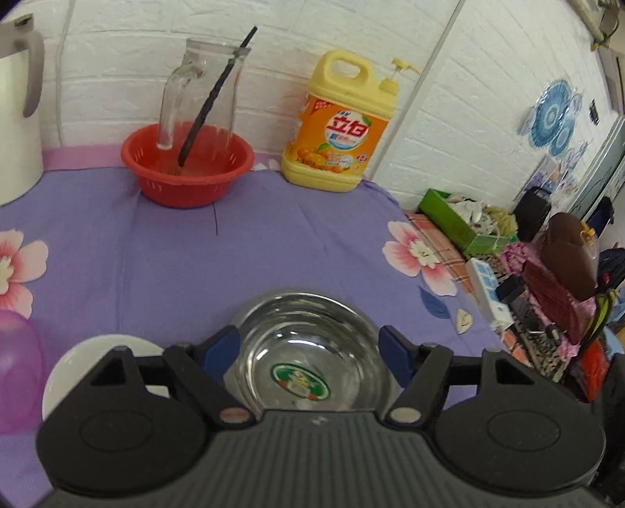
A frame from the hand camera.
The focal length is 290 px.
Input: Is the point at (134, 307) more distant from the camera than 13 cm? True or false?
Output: True.
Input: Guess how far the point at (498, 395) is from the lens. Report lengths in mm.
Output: 60 mm.
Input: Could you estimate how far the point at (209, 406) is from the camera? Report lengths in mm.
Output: 62 mm.
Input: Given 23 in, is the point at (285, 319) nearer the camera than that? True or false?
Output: True.
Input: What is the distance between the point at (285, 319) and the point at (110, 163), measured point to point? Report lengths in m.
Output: 0.363 m.
